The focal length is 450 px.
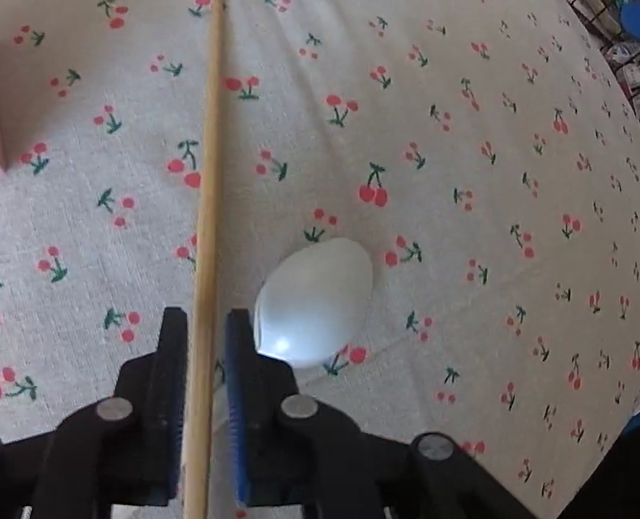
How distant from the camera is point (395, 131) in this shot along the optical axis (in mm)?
188

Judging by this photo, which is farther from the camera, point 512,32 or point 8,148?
point 512,32

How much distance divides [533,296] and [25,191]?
221mm

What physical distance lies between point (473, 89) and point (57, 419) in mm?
237

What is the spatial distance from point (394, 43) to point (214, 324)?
15.8 cm

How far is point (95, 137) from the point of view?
0.139m

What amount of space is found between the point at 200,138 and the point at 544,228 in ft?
0.575

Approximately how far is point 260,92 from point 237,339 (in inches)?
4.20

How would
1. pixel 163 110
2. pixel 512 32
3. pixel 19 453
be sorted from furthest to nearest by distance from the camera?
pixel 512 32
pixel 163 110
pixel 19 453

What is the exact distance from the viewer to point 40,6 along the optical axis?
137 millimetres

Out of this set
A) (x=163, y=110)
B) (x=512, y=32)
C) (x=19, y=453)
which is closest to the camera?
(x=19, y=453)

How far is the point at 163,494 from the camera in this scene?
0.065 meters

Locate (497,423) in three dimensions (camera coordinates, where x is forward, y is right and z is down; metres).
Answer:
(0.179, 0.082, 0.073)

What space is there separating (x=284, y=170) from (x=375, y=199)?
39 millimetres

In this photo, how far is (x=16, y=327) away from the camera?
0.118m

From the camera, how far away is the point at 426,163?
0.191 metres

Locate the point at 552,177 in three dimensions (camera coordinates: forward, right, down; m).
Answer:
(0.223, 0.133, -0.040)

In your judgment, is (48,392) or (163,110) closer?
(48,392)

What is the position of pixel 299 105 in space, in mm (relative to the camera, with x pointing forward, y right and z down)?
(172, -7, -62)

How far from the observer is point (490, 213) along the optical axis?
0.200 m

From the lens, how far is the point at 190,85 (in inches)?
6.14

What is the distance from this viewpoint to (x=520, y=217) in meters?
0.207

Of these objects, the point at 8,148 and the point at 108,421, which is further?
the point at 8,148
